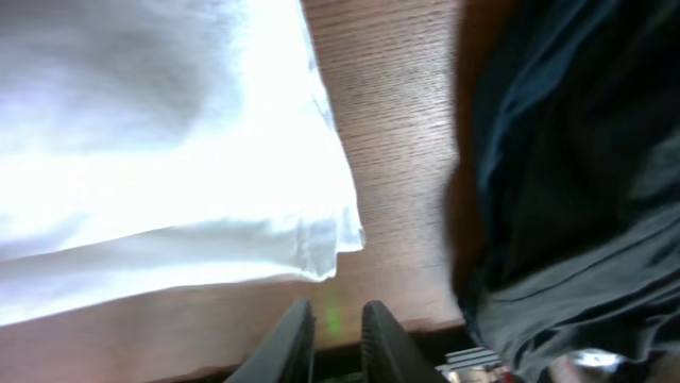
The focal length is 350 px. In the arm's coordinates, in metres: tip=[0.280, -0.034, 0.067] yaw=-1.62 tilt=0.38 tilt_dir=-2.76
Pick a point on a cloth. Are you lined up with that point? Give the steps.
Cloth: at (575, 286)
Spot straight below the gripper: (308, 147)
Gap right in the picture ≈ 0.126 m
Gap up in the picture ≈ -0.065 m
Picture right, in the arm's axes = (cos(yaw), sin(yaw)) = (cos(-1.62), sin(-1.62)) = (-0.049, -0.999)
Picture up, in the arm's axes = (-sin(yaw), cos(yaw)) = (0.999, -0.049)
Move = gap right · picture right + gap up · picture up = 0.126 · (-0.049, -0.999) + (-0.065) · (0.999, -0.049) = (-0.071, -0.123) m
Goal = tip + move = (0.280, -0.034) + (-0.071, -0.123) = (0.209, -0.157) m
Distance to move = √((-0.071)² + (-0.123)²) = 0.142 m
Lined up (within 0.02 m)? 0.142 ≥ 0.02, so no
